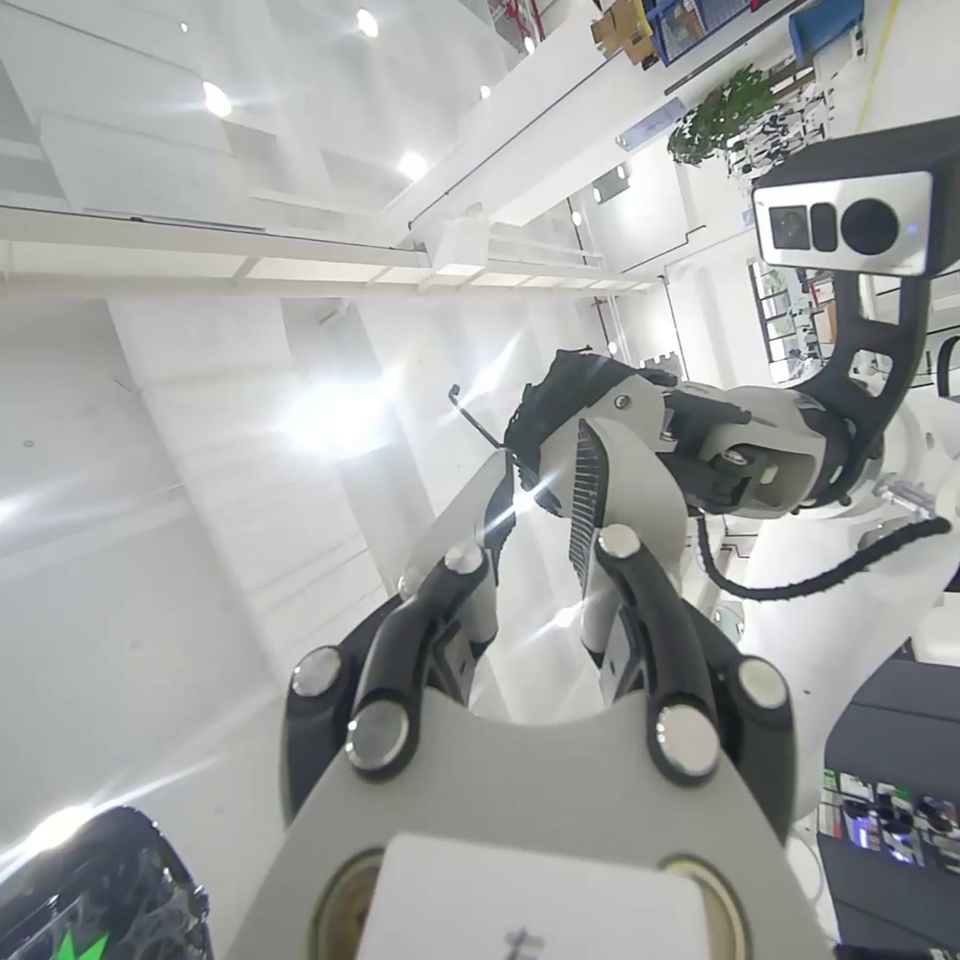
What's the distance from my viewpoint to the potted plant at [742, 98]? about 431.4 centimetres
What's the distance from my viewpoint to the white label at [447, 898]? about 4.4 centimetres
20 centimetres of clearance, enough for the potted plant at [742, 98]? nope
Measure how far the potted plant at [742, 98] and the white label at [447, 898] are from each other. about 611.4 centimetres
